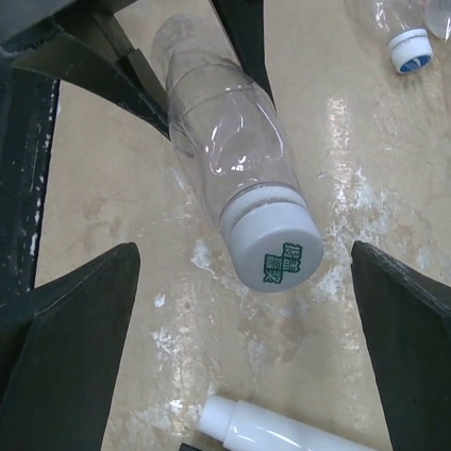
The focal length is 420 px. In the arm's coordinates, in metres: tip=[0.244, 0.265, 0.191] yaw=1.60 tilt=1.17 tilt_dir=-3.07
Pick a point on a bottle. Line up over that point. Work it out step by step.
Bottle: pixel (229, 139)
Spot straight below the gripper: (243, 252)
Offset right in the image ~ -0.005 m
Offset up in the image ~ 0.040 m
Image right, in the arm's axes = (cos(yaw), sin(yaw)) = (cos(1.60), sin(1.60)) = (-0.029, 1.000)
Image up, in the arm's axes = (-sin(yaw), cos(yaw)) = (-1.000, -0.029)
Move = offset right * image right + offset up * image up = -0.005 * (-0.029, 1.000) + 0.040 * (-1.000, -0.029) = (-0.040, -0.006) m
Goal = tip + move = (0.244, 0.265) + (-0.040, -0.006) = (0.204, 0.259) m
Distance to move = sqrt((-0.040)**2 + (-0.006)**2) = 0.040 m
Lined up already (within 0.02 m)? 0.040 >= 0.02, so no
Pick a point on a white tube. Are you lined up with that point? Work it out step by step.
White tube: pixel (245, 427)
Spot straight below the gripper: (243, 252)
Offset right in the image ~ -0.015 m
Offset up in the image ~ -0.088 m
Image right, in the arm's axes = (cos(yaw), sin(yaw)) = (cos(1.60), sin(1.60)) = (-0.029, 1.000)
Image up, in the arm's axes = (-sin(yaw), cos(yaw)) = (-1.000, -0.029)
Move = offset right * image right + offset up * image up = -0.015 * (-0.029, 1.000) + (-0.088) * (-1.000, -0.029) = (0.088, -0.012) m
Goal = tip + move = (0.244, 0.265) + (0.088, -0.012) = (0.332, 0.253) m
Distance to move = sqrt(0.088**2 + (-0.012)**2) = 0.089 m
Lined up (within 0.02 m)? 0.089 >= 0.02, so no
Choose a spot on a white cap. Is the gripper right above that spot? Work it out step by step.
White cap: pixel (411, 49)
Spot straight below the gripper: (243, 252)
Offset right in the image ~ 0.116 m
Offset up in the image ~ 0.183 m
Image right, in the arm's axes = (cos(yaw), sin(yaw)) = (cos(1.60), sin(1.60)) = (-0.029, 1.000)
Image up, in the arm's axes = (-sin(yaw), cos(yaw)) = (-1.000, -0.029)
Move = offset right * image right + offset up * image up = 0.116 * (-0.029, 1.000) + 0.183 * (-1.000, -0.029) = (-0.186, 0.111) m
Goal = tip + move = (0.244, 0.265) + (-0.186, 0.111) = (0.058, 0.376) m
Distance to move = sqrt((-0.186)**2 + 0.111**2) = 0.217 m
Lined up (within 0.02 m)? 0.217 >= 0.02, so no
